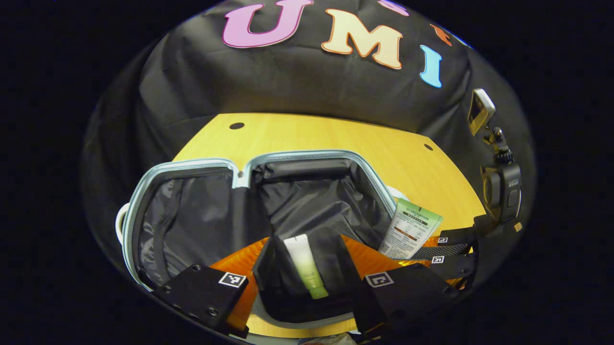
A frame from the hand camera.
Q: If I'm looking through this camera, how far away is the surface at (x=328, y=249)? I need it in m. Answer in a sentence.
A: The camera sees the surface at (x=328, y=249) at a depth of 0.21 meters.
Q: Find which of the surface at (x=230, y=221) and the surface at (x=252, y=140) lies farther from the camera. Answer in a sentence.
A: Between the surface at (x=230, y=221) and the surface at (x=252, y=140), the greater distance from the camera belongs to the surface at (x=252, y=140).
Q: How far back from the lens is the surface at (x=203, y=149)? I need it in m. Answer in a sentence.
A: The distance between the lens and the surface at (x=203, y=149) is 0.36 meters.
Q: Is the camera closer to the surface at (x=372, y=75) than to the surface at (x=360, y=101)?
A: Yep.
